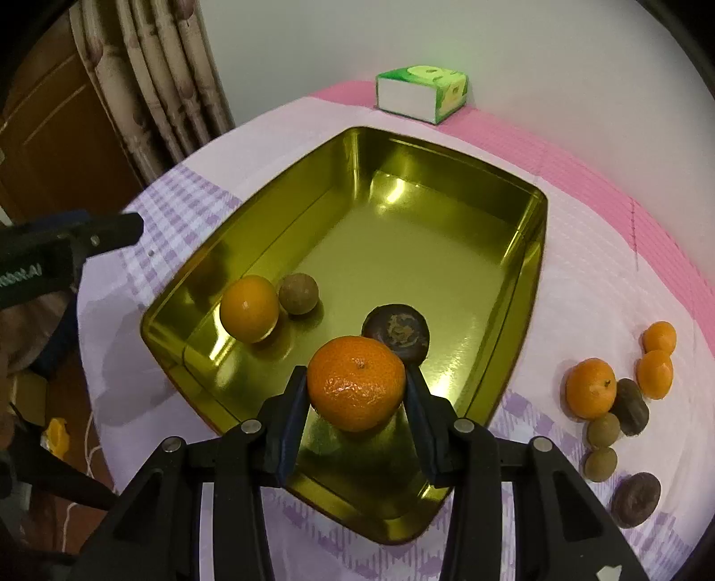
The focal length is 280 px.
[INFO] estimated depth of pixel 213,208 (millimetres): 234
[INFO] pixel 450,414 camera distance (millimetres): 83
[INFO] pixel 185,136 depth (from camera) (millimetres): 734
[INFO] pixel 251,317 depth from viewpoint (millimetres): 141
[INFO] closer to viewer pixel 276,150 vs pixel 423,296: pixel 423,296
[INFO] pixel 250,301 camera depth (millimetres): 142
